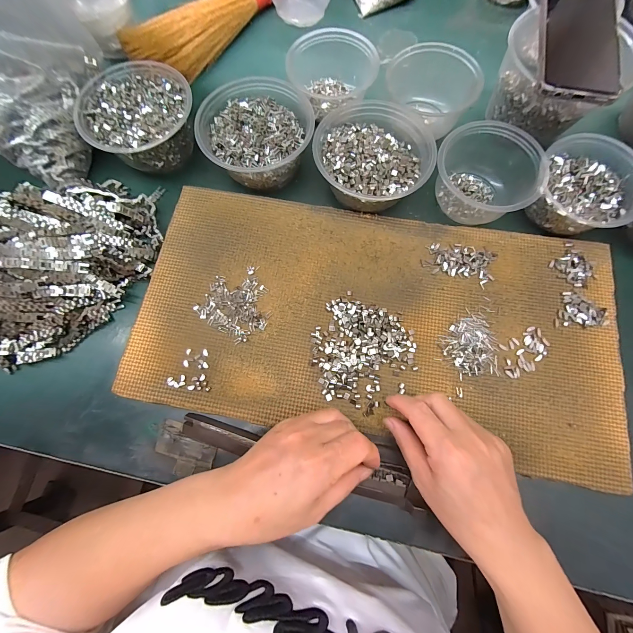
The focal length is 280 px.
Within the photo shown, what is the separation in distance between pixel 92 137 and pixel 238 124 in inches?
6.66

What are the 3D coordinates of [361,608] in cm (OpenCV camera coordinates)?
(3.2, 20.9, 20.0)

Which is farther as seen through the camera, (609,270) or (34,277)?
(609,270)

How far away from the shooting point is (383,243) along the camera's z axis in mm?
344

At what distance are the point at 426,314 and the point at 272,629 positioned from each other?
28.7cm

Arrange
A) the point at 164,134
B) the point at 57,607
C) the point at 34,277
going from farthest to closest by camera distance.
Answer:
the point at 164,134, the point at 34,277, the point at 57,607

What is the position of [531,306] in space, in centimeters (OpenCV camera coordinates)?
(24.3, -1.1, 31.6)

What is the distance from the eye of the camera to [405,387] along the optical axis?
0.296 metres

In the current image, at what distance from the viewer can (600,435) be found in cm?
27.7

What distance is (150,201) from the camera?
358mm

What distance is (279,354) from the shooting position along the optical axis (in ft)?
1.002

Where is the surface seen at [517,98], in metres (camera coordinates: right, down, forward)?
(0.241, -0.260, 0.335)

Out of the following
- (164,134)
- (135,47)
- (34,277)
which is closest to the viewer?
(34,277)

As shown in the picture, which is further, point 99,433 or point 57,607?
point 99,433

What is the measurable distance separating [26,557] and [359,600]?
0.833 feet

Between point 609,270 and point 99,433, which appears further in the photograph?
point 609,270

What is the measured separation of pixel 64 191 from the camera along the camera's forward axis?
31.7 centimetres

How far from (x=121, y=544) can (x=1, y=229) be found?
1.088 ft

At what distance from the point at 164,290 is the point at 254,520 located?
0.255 metres

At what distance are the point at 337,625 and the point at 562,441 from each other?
261 millimetres

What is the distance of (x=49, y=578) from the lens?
0.202 m

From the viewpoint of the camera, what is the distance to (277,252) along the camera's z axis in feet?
1.112

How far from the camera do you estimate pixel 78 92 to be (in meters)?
0.331
